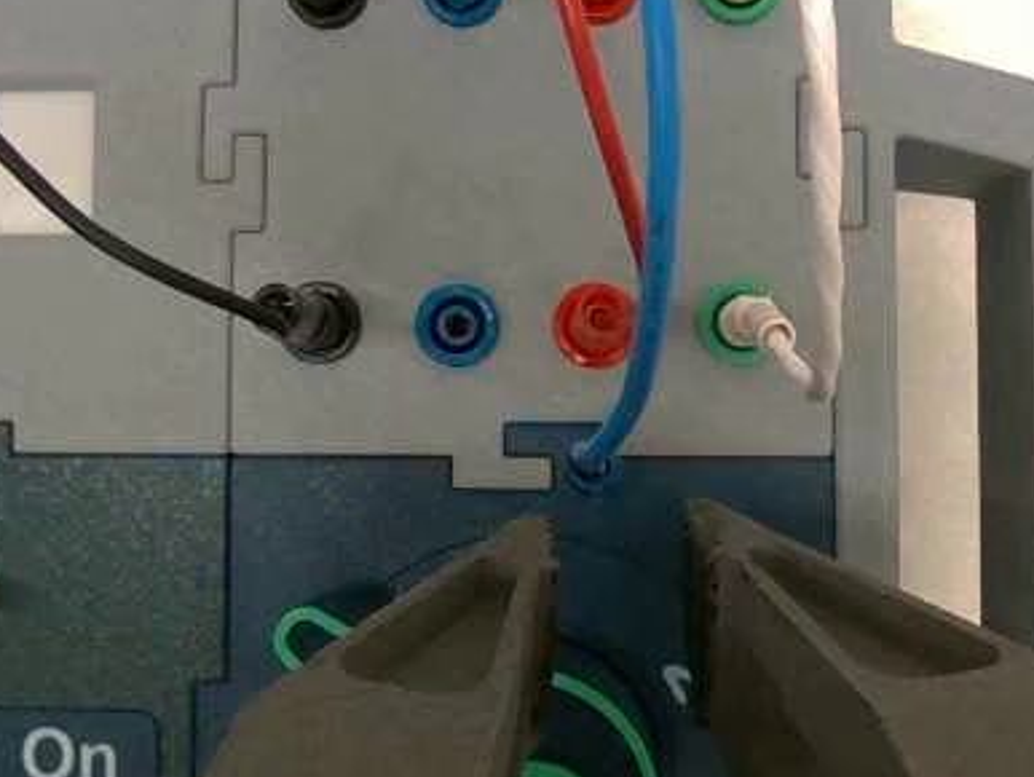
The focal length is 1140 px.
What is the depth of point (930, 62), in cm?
18.8
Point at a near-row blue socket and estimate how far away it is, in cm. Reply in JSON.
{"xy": [456, 322], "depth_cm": 18.8}
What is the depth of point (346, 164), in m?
0.191
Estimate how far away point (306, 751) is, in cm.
7.6
